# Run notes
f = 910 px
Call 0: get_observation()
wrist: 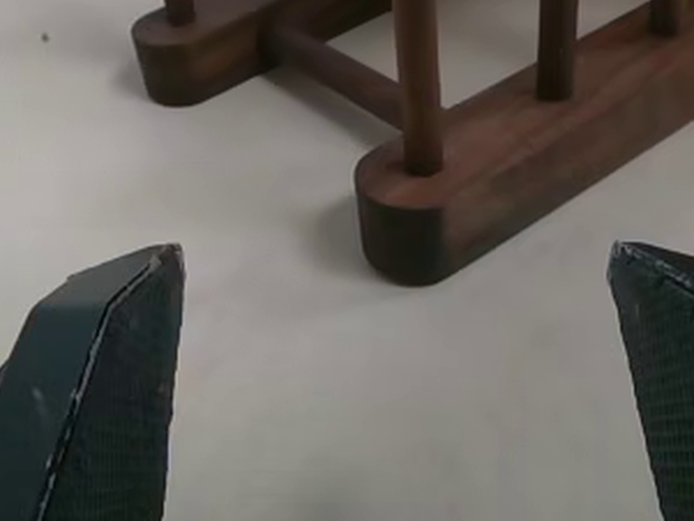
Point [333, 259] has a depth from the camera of 19.3 cm.
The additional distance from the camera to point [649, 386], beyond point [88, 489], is 2.9 cm.
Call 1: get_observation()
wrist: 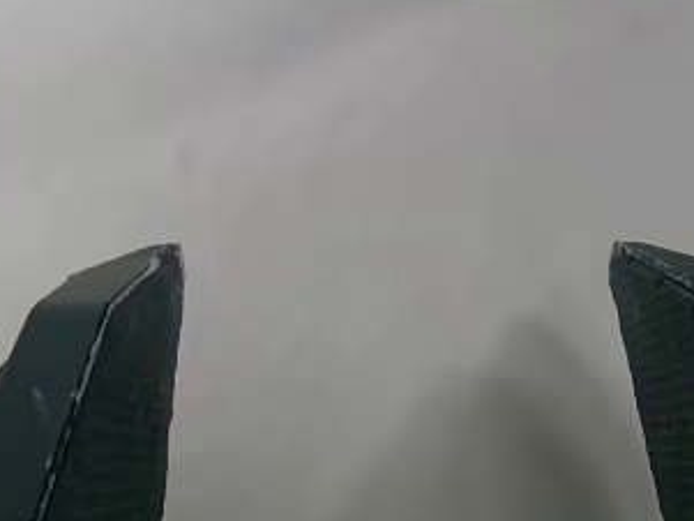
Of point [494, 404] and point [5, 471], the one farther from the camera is point [494, 404].
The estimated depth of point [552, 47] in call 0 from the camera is 18.7 cm.
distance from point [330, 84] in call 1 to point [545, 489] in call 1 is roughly 8.0 cm
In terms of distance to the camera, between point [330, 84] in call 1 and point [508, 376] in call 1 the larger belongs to point [330, 84] in call 1.
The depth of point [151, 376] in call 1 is 9.4 cm.
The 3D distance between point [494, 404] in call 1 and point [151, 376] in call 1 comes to 4.1 cm.
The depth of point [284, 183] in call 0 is 21.5 cm.
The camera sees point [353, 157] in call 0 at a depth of 21.9 cm.
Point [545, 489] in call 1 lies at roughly 10.2 cm from the camera.
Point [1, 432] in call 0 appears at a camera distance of 6.7 cm.
